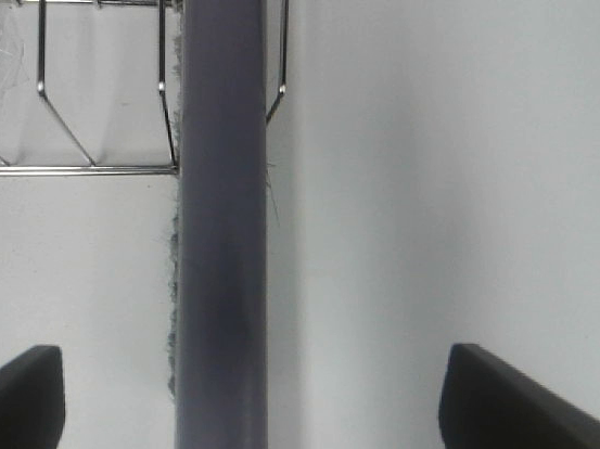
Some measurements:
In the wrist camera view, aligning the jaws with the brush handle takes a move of 0.009 metres left and 0.001 metres up.
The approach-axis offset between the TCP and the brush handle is 0.050 metres.
